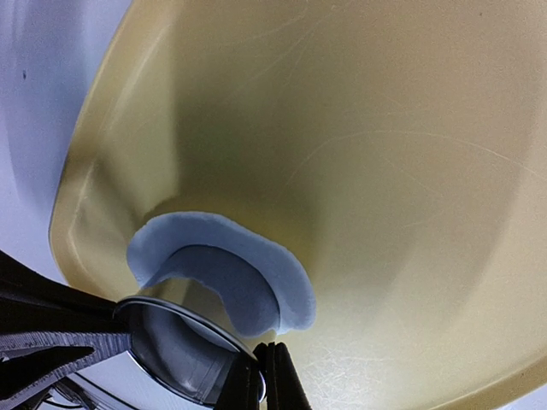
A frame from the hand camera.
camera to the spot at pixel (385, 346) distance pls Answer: It's about 0.097 m away.
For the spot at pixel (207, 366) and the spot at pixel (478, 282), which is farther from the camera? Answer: The spot at pixel (207, 366), by depth.
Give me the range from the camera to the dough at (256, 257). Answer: 0.096 m.
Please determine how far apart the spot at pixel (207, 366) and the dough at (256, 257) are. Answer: About 0.055 m.
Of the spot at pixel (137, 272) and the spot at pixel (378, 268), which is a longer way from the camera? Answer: The spot at pixel (137, 272).
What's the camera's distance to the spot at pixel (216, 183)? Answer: The camera is 0.086 m from the spot at pixel (216, 183).
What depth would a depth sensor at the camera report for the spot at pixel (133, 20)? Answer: The spot at pixel (133, 20) sits about 0.069 m away.
